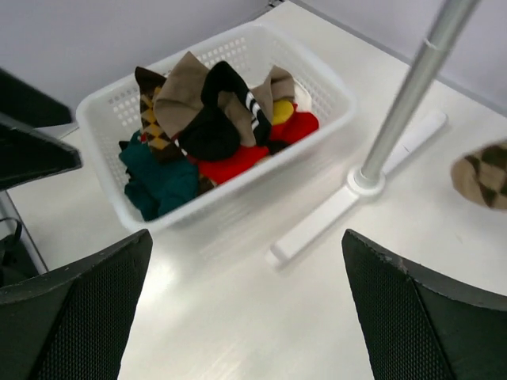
1. I want to know the distance between the gripper fingertips and the brown argyle sock at (479,174).
About 31.1cm from the brown argyle sock at (479,174).
